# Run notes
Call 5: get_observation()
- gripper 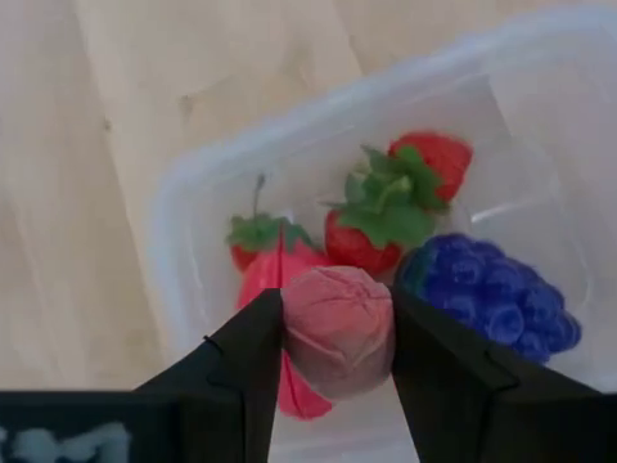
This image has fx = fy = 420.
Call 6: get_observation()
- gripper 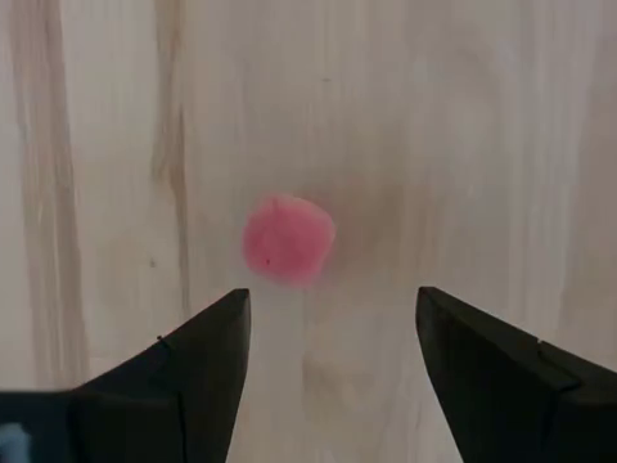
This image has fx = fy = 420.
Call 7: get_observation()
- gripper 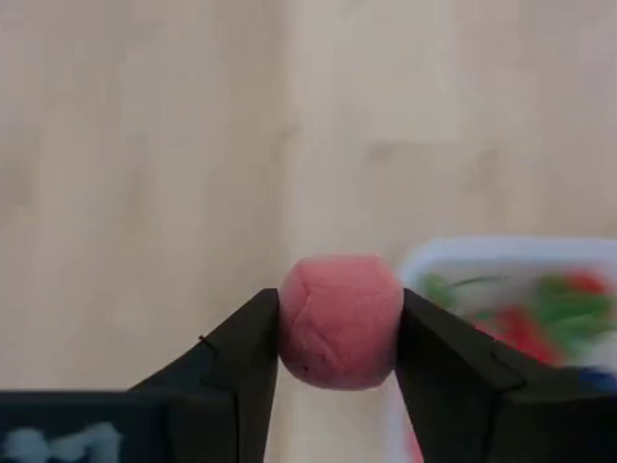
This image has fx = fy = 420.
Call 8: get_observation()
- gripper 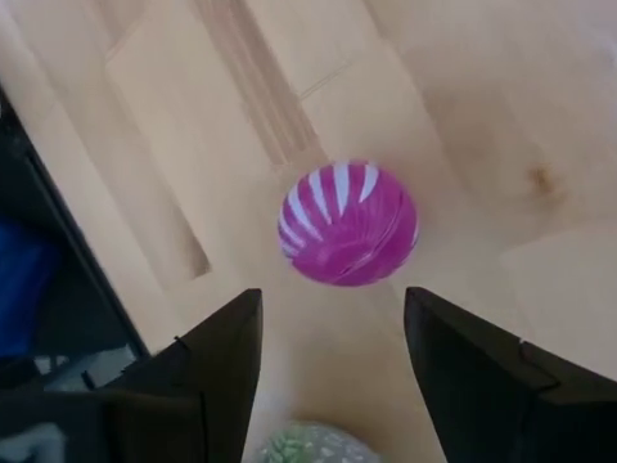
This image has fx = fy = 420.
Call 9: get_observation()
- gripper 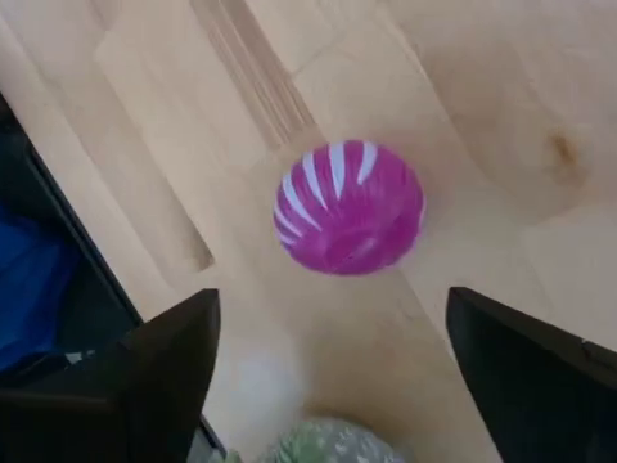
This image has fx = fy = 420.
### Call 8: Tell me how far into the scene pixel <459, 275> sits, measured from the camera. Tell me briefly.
The z-distance from the camera to pixel <459, 275> is 18.0 cm.

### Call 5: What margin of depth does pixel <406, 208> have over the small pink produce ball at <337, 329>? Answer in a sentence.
The offset in depth of pixel <406, 208> relative to the small pink produce ball at <337, 329> is 5.9 cm.

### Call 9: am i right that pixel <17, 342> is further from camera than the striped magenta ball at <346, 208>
yes

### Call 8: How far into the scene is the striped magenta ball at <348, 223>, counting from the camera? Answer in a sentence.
The depth of the striped magenta ball at <348, 223> is 14.4 cm.

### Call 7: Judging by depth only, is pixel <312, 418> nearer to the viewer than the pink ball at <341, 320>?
no

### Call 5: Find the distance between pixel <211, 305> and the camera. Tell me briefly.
Pixel <211, 305> sits 20.4 cm from the camera.

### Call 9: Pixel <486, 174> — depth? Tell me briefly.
The range from the camera to pixel <486, 174> is 15.4 cm.

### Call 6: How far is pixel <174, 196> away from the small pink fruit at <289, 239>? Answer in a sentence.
Taking depth into account, pixel <174, 196> and the small pink fruit at <289, 239> are 5.0 cm apart.

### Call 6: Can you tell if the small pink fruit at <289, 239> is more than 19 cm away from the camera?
no

